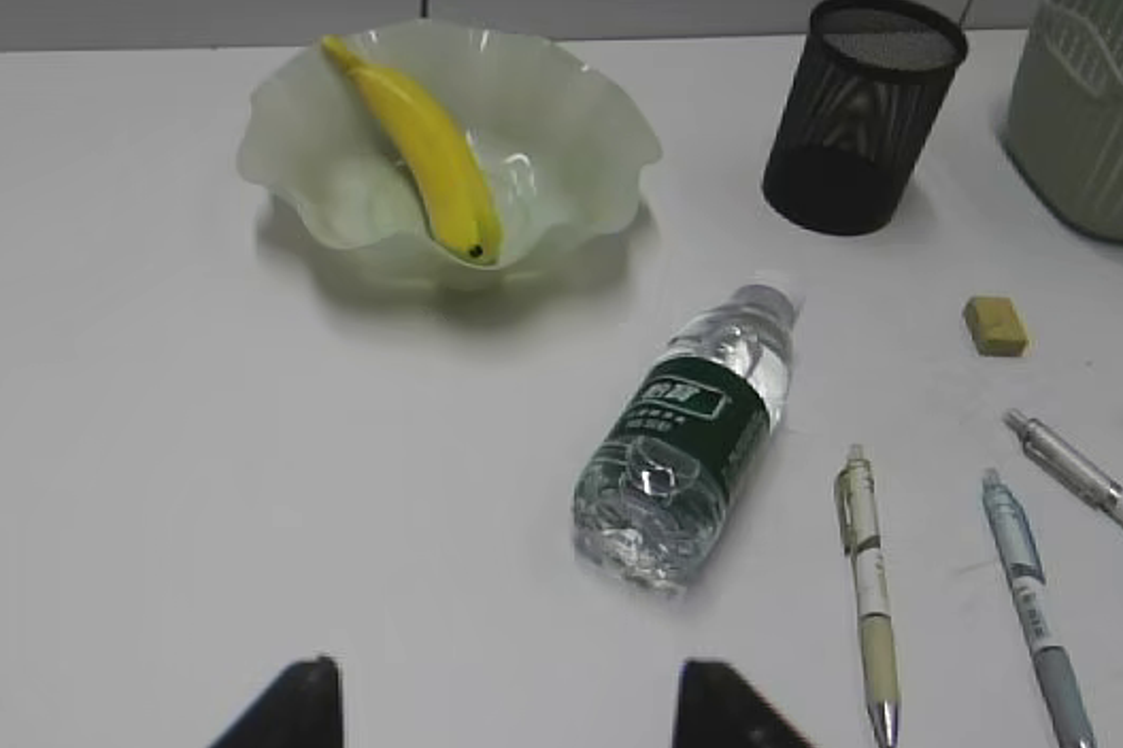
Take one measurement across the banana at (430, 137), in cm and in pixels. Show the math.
Real size ≈ 3.1 cm
Edges: (403, 154), (454, 123)
Size in pixels = √((454 - 403)² + (154 - 123)²) = 60 px
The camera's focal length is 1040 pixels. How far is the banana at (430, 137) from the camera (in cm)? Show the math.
Depth = focal length × real size / size in pixels = 1040 × 3.1 / 60 = 53.7 cm
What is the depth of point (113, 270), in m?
0.52
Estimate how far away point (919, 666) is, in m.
0.41
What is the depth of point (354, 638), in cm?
39.5
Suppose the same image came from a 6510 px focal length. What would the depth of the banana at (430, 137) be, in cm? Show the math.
Depth = focal length × real size / size in pixels = 6510 × 3.1 / 60 = 336.4 cm
